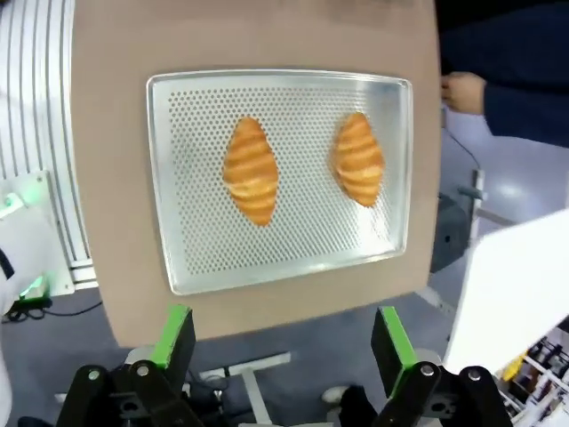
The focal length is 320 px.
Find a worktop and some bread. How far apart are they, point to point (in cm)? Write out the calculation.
Worktop: at (249, 36), depth ≈ 39.3 cm
Bread: at (251, 169), depth ≈ 40.1 cm
Gap in the image plane ≈ 19.0 cm
Depth gap = 40.1 − 39.3 = 0.8 cm
Distance = √(gap in the image plane² + depth gap²) = √(19.0² + 0.8²) = 19.0 cm
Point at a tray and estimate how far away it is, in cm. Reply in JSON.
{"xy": [293, 259], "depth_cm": 50.5}
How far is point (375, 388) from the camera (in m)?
2.037
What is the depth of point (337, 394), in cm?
185.3
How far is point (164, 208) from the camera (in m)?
0.423
